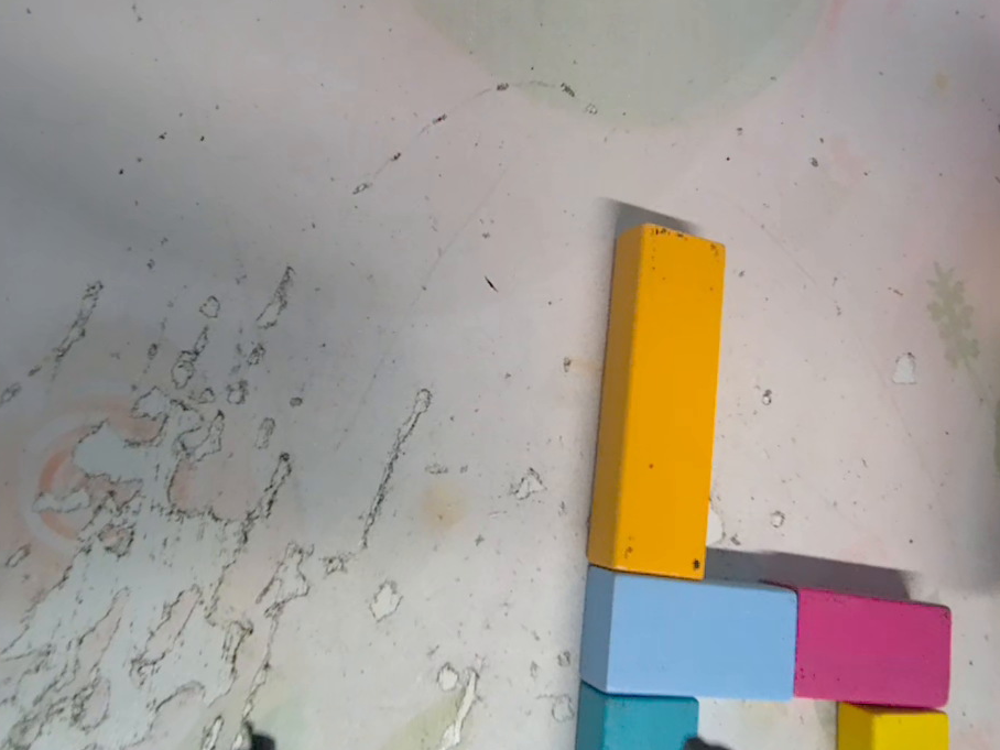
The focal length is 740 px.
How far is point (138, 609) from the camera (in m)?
0.17
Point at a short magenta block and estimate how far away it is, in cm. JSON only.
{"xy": [877, 649], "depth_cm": 21.8}
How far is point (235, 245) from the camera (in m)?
0.18
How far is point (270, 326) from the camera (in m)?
0.18
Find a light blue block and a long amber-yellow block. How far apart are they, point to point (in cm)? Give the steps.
Light blue block: pixel (671, 636), depth ≈ 19.7 cm
Long amber-yellow block: pixel (656, 365), depth ≈ 20.3 cm
Difference across the image ≈ 6.7 cm
Depth difference = 20.3 − 19.7 = 0.6 cm
Total distance = √(difference across the image² + depth difference²) = √(6.7² + 0.6²) = 6.7 cm
